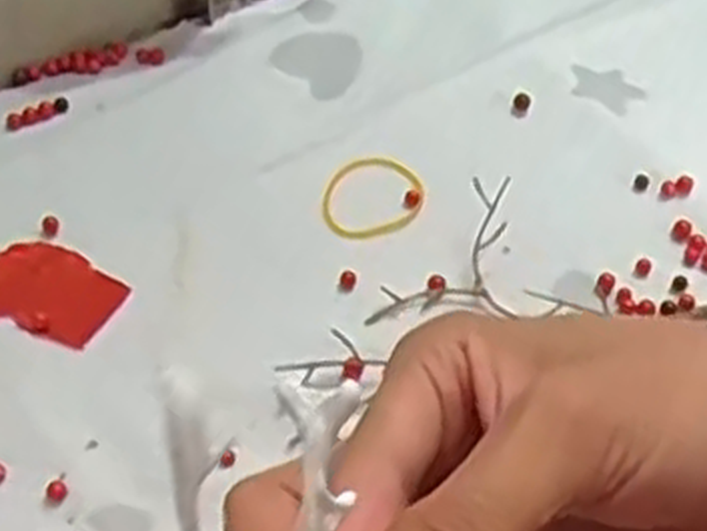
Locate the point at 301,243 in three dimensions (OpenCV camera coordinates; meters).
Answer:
(-0.022, -0.009, 0.500)

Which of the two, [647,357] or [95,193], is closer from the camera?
[647,357]

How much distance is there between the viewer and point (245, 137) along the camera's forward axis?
543mm

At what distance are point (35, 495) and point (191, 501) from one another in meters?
0.055

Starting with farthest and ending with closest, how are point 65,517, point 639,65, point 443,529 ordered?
point 639,65 > point 65,517 > point 443,529

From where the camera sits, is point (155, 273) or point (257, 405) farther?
point (155, 273)

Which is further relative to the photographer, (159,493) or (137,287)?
(137,287)

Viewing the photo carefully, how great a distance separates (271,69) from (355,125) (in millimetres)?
59

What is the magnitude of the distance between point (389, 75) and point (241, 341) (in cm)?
18.4

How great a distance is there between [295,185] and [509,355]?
0.308 metres

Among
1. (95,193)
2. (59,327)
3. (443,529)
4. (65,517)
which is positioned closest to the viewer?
(443,529)

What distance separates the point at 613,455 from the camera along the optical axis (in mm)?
195

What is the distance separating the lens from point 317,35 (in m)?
0.597

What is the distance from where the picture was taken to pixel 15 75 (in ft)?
1.958

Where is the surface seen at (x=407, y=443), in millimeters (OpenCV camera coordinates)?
(10, 33, 214)

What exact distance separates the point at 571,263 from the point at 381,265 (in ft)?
0.275

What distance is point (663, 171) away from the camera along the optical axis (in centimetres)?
53.2

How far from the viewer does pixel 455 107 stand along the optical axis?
1.851ft

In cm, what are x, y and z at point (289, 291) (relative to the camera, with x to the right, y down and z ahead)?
(-2.7, 1.1, 48.2)

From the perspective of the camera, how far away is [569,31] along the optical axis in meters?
0.611

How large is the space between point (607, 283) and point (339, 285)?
0.372 ft

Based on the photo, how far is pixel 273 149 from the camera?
53.8 centimetres

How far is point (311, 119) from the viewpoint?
55.8 cm
